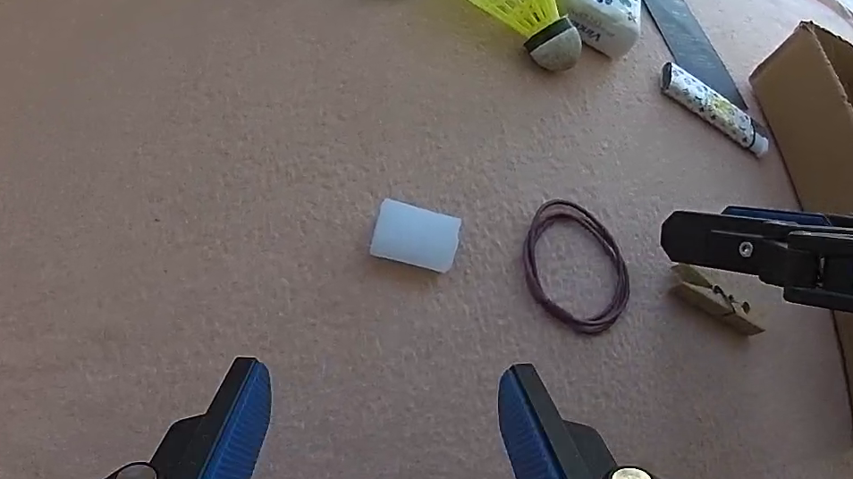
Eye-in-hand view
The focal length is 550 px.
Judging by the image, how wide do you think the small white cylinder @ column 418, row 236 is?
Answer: Measured across, the small white cylinder @ column 418, row 236 comes to 0.020 m.
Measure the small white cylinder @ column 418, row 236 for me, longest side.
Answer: In the real world, the longest dimension of the small white cylinder @ column 418, row 236 is about 0.029 m.
